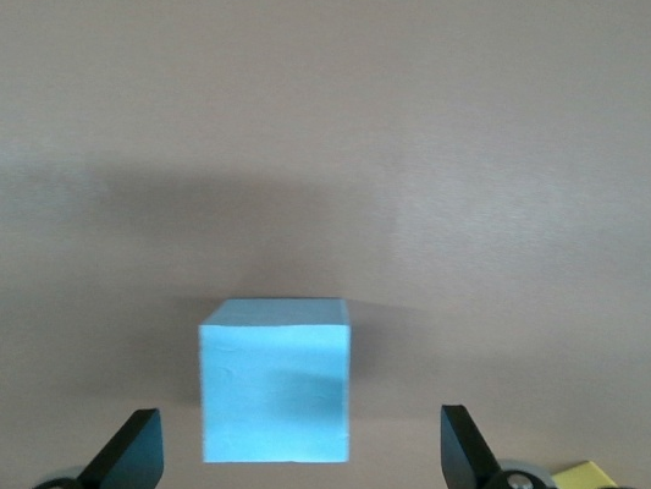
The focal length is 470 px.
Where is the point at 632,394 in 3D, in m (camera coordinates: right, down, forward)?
(0.169, 0.083, 0.256)

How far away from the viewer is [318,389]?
0.649 ft

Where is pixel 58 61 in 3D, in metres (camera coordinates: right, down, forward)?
(-0.137, -0.094, 0.243)

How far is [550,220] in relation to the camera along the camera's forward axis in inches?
9.78

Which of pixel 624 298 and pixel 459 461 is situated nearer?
pixel 459 461

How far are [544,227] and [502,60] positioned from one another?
3.55 inches

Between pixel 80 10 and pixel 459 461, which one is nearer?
pixel 459 461

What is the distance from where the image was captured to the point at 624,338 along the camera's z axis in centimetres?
25.4

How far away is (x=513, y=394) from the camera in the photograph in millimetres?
256

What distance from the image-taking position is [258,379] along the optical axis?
198 mm

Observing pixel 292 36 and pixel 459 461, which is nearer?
pixel 459 461

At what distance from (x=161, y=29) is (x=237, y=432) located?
0.653 ft

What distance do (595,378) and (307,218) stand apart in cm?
18.0

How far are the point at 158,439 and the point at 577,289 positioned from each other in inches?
8.57

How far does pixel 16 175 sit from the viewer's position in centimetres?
24.7

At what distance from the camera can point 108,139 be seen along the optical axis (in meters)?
0.246

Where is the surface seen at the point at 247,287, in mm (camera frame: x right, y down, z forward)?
(-41, 23, 252)

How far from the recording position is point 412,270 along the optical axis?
25.1cm

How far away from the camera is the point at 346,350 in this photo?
197 mm

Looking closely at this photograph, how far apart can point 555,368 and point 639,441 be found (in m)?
0.065
